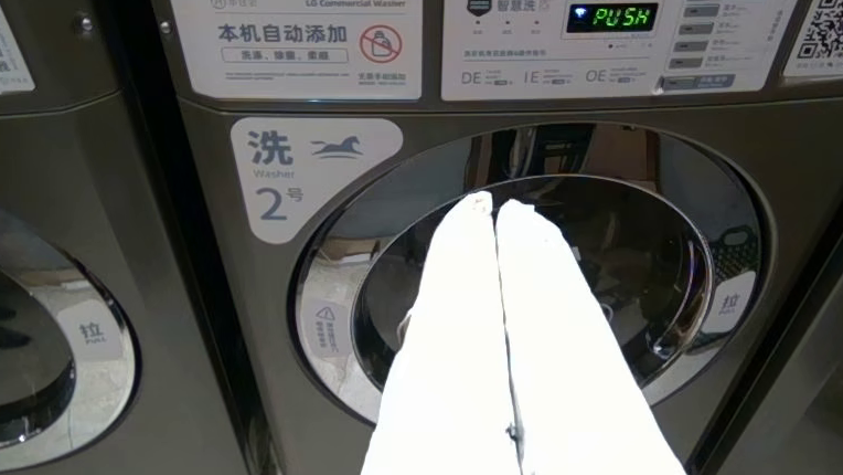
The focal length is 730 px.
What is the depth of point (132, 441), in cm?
98.1
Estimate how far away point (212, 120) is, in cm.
62.0
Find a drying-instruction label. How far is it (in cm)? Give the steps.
Location: (301, 39)
Opposite edges: (178, 34), (422, 41)
Size in pixels = sqrt((422 - 178)**2 + (41 - 34)**2) = 244 px
Physical size ~ 18.9 cm
Distance = focal length * physical size / size in pixels = 730 * 18.9 / 244 = 56.5 cm
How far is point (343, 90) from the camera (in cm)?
59.5
